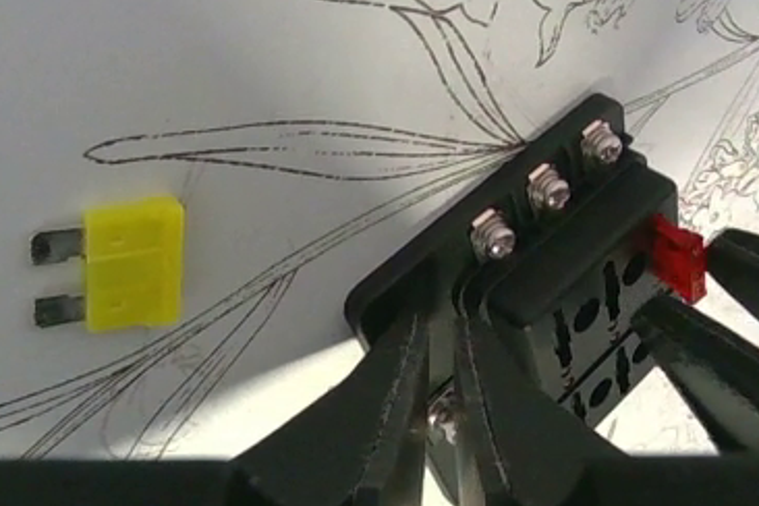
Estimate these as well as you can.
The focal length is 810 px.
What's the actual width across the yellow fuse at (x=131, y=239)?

12mm

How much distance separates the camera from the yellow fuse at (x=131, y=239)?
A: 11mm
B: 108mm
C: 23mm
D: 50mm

B

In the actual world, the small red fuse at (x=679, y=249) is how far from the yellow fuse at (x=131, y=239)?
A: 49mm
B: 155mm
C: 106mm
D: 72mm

C

